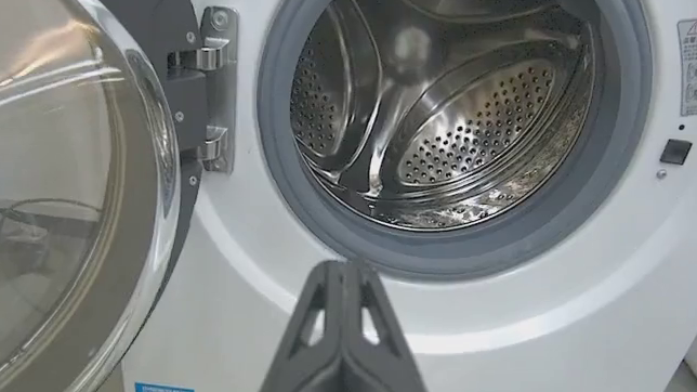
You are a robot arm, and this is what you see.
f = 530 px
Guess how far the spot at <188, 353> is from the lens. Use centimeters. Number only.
56.3

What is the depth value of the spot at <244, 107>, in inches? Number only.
18.6

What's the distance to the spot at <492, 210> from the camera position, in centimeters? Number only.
55.8

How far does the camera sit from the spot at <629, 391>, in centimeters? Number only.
57.0

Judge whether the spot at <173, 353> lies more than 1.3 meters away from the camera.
nope

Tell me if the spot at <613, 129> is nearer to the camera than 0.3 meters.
nope

